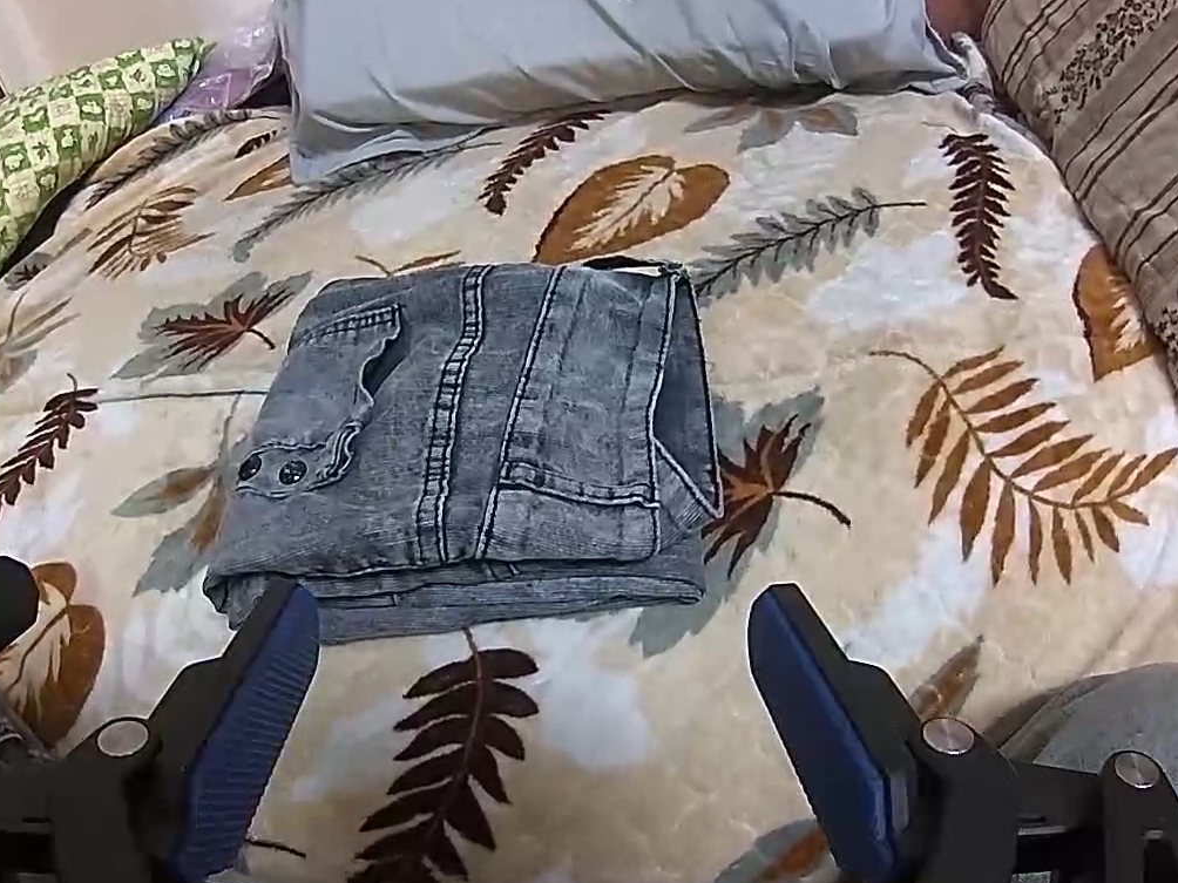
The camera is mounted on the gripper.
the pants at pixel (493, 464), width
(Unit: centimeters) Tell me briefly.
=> The span of the pants at pixel (493, 464) from edge to edge is 23.8 centimeters.
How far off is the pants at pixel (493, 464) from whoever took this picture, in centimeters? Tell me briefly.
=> From where the picture was taken, the pants at pixel (493, 464) is about 31.7 centimeters away.
